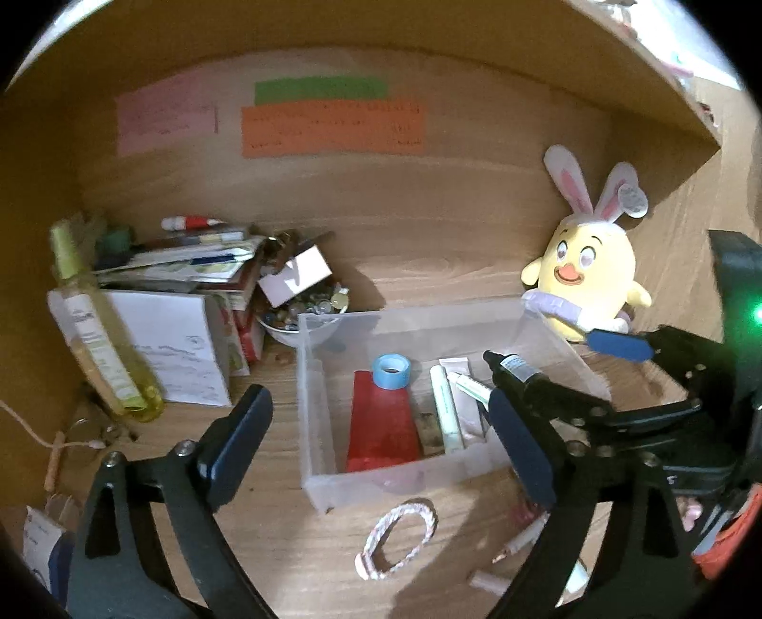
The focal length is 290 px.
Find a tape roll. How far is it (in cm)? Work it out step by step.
Position in the image: (390, 368)
Edge pixels: (372, 371), (409, 371)
Apparent size = 409 - 372 = 37 px
Physical size ~ 3.7 cm
Distance from the camera = focal length * physical size / apparent size = 290 * 3.7 / 37 = 29.0 cm
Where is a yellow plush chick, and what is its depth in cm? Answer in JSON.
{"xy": [583, 276], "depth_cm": 30.3}
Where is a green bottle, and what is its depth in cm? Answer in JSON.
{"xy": [138, 400], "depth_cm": 20.7}
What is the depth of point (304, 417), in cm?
17.8
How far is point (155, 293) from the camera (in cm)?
18.4
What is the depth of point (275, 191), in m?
0.301
